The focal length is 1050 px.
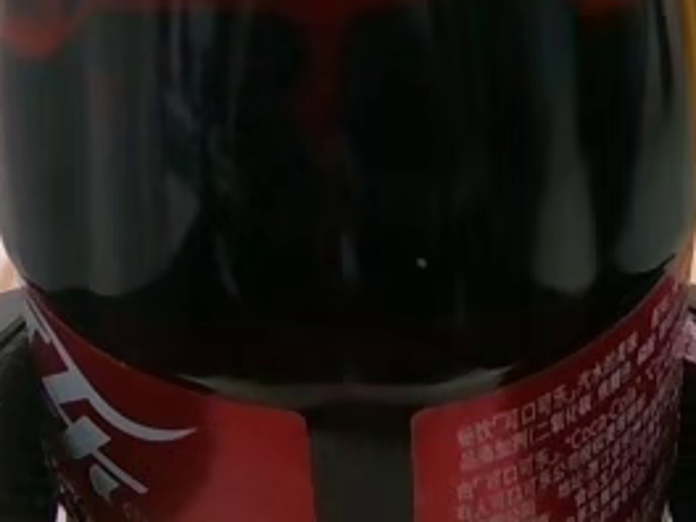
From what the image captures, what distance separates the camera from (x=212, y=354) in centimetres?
6.2

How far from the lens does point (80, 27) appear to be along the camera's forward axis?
2.40 inches

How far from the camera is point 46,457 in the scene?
0.267 ft

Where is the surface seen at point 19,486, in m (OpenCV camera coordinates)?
(-0.025, 0.017, 0.076)

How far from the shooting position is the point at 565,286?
6.4 cm

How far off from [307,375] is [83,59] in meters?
0.023

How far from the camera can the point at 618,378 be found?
69mm

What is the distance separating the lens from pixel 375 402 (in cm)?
6.2

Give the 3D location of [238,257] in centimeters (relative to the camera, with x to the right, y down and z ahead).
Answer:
(-0.6, 0.0, 6.0)

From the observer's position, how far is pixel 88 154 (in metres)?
0.062

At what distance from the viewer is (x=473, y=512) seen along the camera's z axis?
0.067 m

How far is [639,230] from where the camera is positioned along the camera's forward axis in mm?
66

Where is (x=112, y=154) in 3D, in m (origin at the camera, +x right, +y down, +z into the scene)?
(-0.014, -0.006, 0.061)
